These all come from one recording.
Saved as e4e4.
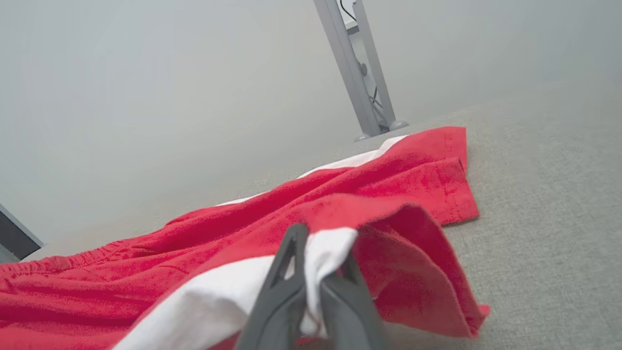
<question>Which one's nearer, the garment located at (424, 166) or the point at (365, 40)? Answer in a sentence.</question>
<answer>Comparing the garment located at (424, 166) and the point at (365, 40), the smaller distance from the camera belongs to the garment located at (424, 166).</answer>
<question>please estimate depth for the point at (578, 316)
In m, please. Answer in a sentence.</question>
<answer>The picture puts the point at (578, 316) at a depth of 0.159 m.</answer>
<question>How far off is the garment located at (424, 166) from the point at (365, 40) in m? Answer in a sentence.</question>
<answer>A straight line from the point at (365, 40) to the garment located at (424, 166) would be 0.417 m long.</answer>
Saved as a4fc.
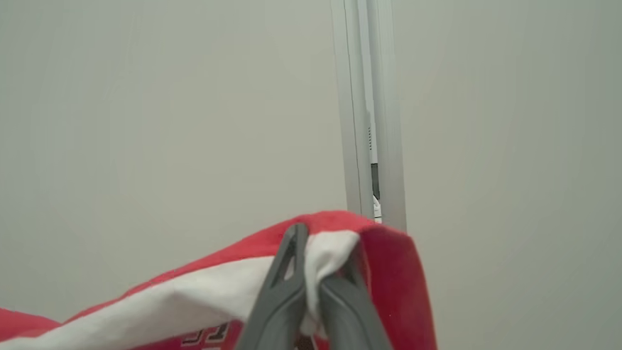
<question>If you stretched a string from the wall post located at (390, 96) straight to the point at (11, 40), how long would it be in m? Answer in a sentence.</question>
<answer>The segment joining the wall post located at (390, 96) and the point at (11, 40) has a length of 0.645 m.</answer>
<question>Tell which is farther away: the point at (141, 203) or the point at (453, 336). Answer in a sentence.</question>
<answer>Seen from the camera, of the point at (141, 203) and the point at (453, 336) the further one is the point at (141, 203).</answer>
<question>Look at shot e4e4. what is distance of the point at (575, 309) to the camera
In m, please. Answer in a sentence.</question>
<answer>Along the camera's viewing axis, the point at (575, 309) is 0.162 m out.</answer>
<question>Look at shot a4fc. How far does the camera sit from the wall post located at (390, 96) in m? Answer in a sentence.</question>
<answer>As far as I can tell, the wall post located at (390, 96) is 0.463 m from the camera.</answer>
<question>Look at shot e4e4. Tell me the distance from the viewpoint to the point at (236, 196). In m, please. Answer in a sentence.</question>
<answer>The estimated depth of the point at (236, 196) from the camera is 0.412 m.</answer>
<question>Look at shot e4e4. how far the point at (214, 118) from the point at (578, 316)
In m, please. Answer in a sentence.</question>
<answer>The point at (214, 118) and the point at (578, 316) sit about 0.664 m from each other.</answer>
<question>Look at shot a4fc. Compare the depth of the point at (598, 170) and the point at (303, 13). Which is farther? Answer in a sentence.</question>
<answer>Given the point at (598, 170) and the point at (303, 13), the farther one from the lens is the point at (303, 13).</answer>
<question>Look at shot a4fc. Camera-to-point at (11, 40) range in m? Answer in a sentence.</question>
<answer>As far as I can tell, the point at (11, 40) is 0.600 m from the camera.</answer>
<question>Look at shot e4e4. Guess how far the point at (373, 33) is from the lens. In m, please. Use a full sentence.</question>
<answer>The distance from the camera to the point at (373, 33) comes out to 0.615 m.</answer>
